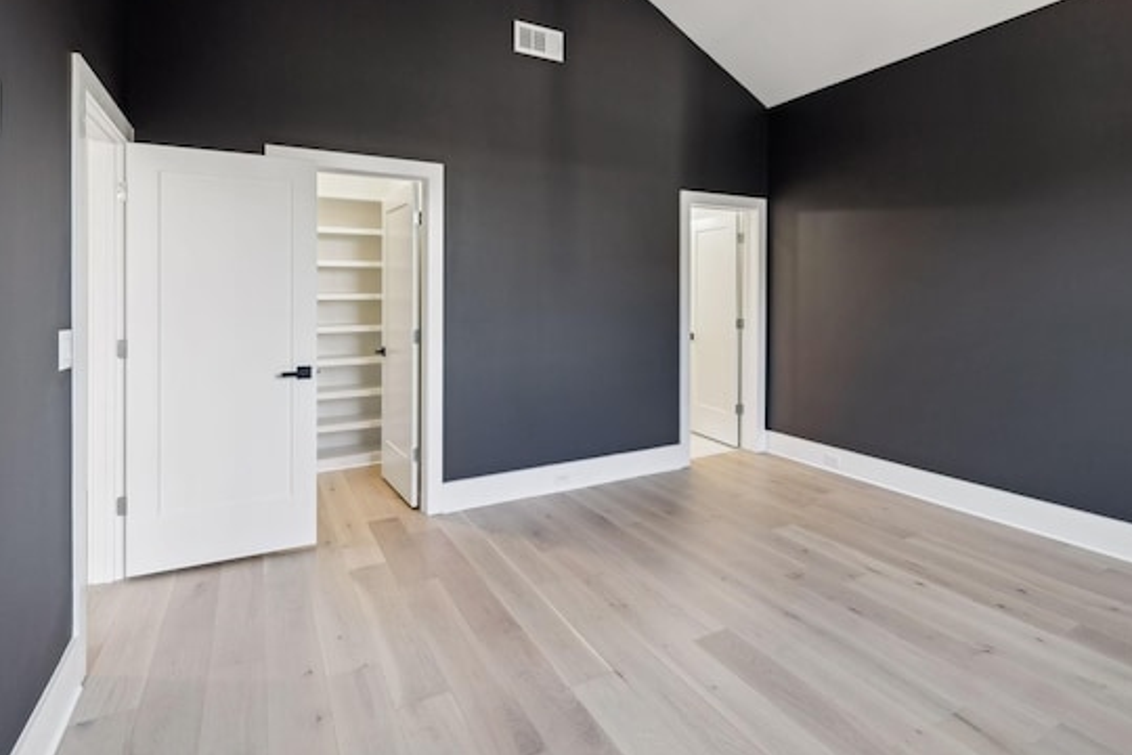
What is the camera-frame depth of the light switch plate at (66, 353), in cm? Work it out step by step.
Edges: (65, 329), (65, 371)
True size across the view ≈ 14.7 cm
Apparent size = 371 − 329 = 42 px
Focal length ≈ 590 px
Depth = focal length × true size ÷ apparent size = 590 × 14.7 ÷ 42 = 206.5 cm
